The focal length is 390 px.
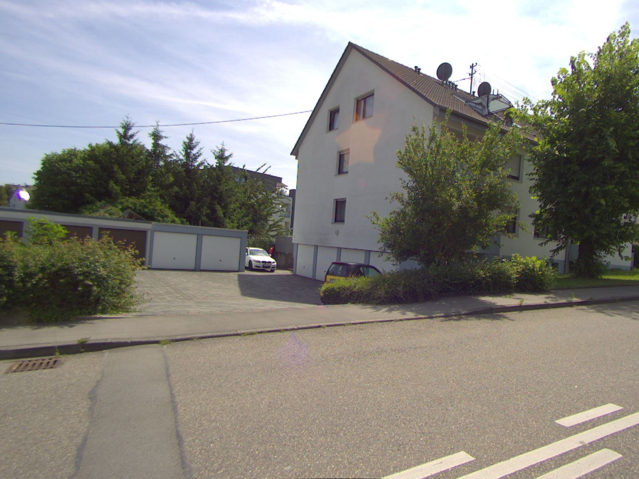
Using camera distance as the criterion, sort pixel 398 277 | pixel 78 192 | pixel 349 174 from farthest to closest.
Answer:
pixel 78 192, pixel 349 174, pixel 398 277

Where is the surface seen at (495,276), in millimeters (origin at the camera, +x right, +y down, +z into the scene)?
(4968, 1012, 10774)

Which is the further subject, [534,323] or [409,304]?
[409,304]

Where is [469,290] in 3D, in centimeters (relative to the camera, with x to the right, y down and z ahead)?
(398, 130, 1017)

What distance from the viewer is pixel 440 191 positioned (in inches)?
365

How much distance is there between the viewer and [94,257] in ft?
22.5

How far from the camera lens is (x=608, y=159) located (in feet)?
43.2

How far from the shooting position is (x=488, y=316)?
7.53 meters

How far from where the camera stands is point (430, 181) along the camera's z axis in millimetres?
11121

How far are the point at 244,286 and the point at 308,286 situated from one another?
124 inches

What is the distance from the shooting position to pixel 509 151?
10.3m

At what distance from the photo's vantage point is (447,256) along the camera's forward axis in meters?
11.1

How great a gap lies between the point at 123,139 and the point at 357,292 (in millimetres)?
23619

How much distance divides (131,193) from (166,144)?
5701 millimetres

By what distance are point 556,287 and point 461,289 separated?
11.3ft

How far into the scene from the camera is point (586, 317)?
7711 mm

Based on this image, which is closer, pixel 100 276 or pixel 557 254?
pixel 100 276

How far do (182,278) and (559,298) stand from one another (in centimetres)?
1440

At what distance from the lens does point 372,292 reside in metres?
9.21

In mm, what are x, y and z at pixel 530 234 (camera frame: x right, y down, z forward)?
(11311, -258, 20453)

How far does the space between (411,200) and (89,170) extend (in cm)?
2269

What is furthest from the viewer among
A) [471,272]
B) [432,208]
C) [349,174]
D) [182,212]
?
[182,212]

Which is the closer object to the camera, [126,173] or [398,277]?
[398,277]
